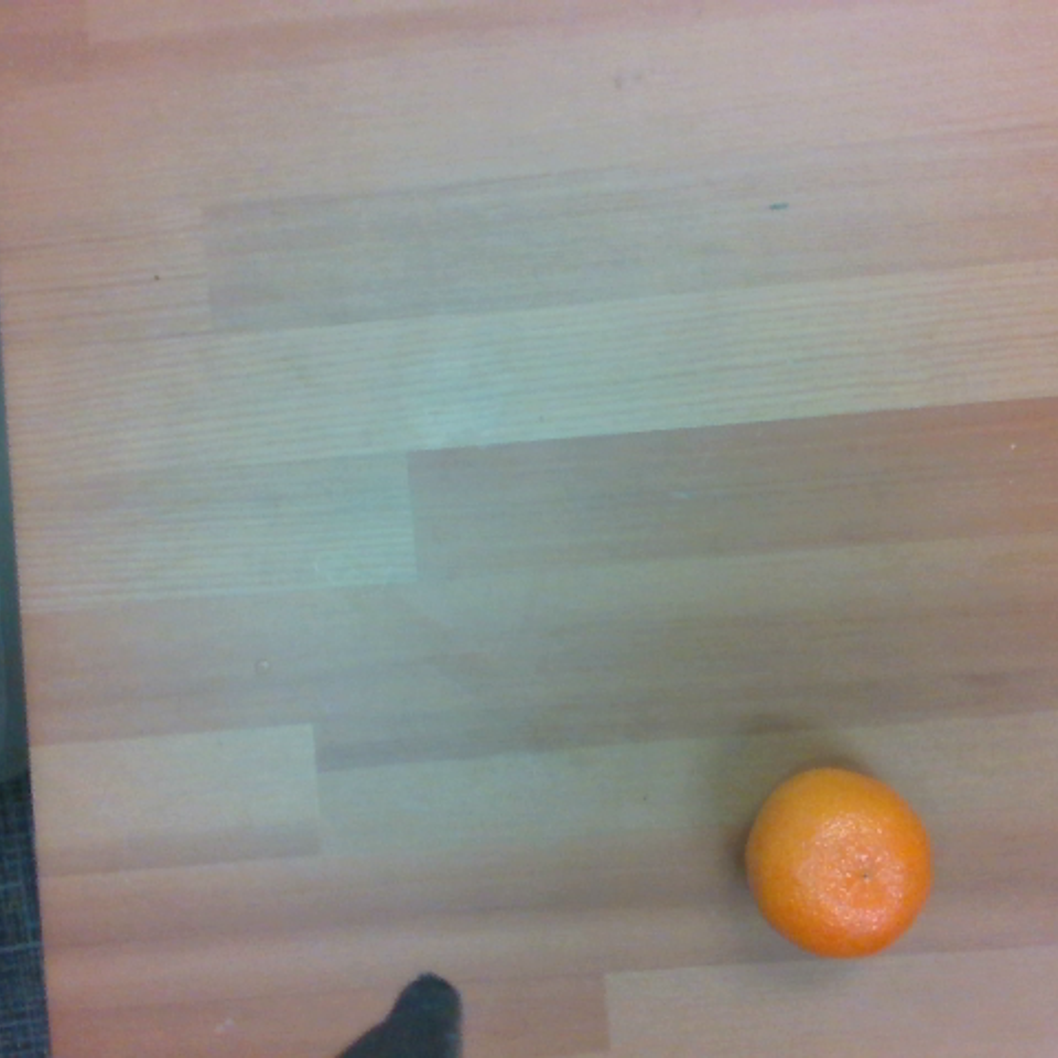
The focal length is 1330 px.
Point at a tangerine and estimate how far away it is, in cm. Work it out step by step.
Pixel: (840, 862)
Edge pixels: (791, 941), (886, 785)
Apparent size = √((886 - 791)² + (941 - 785)²) = 183 px
True size ≈ 4.8 cm
Distance = focal length · true size / apparent size = 1330 · 4.8 / 183 = 34.9 cm
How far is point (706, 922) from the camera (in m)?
0.376
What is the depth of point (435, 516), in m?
0.379
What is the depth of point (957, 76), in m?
0.379
